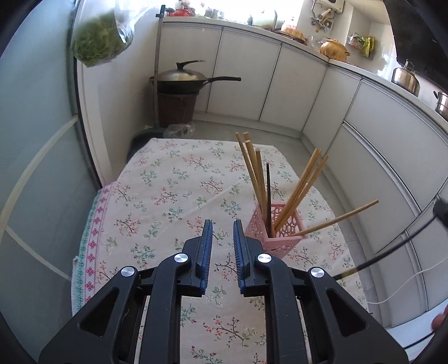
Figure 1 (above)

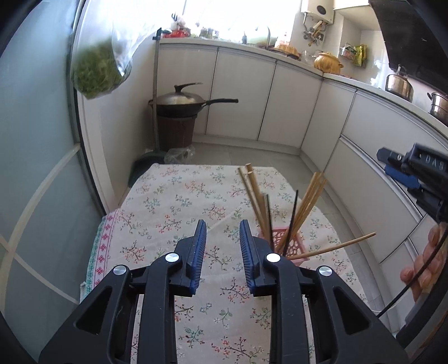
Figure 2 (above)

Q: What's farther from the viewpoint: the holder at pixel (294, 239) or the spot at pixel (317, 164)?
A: The spot at pixel (317, 164)
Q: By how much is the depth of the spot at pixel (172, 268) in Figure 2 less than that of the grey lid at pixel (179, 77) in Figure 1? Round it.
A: 68 cm
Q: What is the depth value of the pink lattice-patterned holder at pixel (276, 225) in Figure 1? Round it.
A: Roughly 29 cm
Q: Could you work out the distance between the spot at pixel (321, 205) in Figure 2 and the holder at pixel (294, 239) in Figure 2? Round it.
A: Roughly 82 cm
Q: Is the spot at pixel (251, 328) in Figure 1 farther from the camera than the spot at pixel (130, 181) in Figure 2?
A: No
